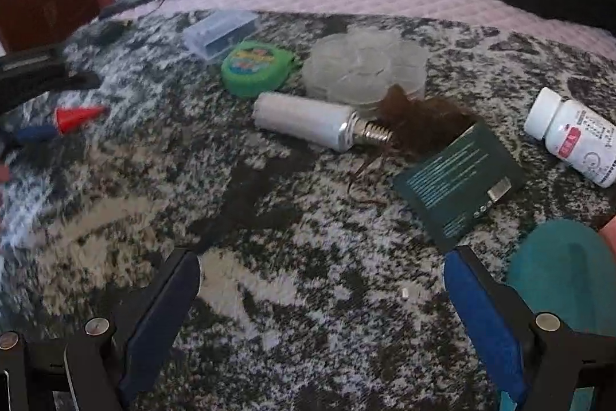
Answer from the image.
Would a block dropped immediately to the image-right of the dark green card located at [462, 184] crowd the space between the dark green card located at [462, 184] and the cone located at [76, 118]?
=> no
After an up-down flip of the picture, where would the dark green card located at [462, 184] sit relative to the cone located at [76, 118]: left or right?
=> right
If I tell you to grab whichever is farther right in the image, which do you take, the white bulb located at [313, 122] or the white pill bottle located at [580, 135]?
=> the white pill bottle
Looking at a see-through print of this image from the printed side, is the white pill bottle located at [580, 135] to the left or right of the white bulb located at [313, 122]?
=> right
